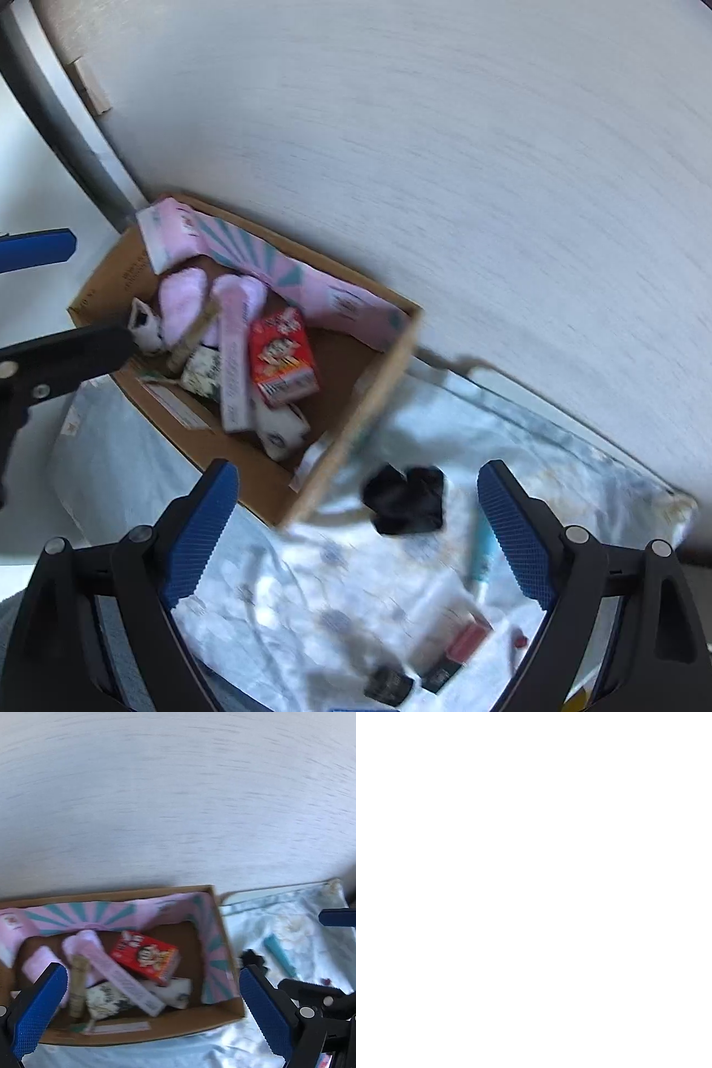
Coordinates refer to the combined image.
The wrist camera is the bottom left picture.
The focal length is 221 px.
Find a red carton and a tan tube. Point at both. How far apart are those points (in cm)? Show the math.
Red carton: at (145, 959), depth ≈ 30.3 cm
Tan tube: at (77, 985), depth ≈ 30.3 cm
Difference across the image ≈ 10.9 cm
Depth difference = 30.3 − 30.3 = 0.0 cm
Straight-line distance = √(difference across the image² + depth difference²) = √(10.9² + 0.0²) = 10.9 cm
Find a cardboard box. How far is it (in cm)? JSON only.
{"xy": [225, 1013], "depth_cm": 25.7}
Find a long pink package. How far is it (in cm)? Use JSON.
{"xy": [118, 978], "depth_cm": 30.1}
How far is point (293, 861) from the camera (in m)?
0.315
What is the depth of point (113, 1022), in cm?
27.6
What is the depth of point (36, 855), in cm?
21.2
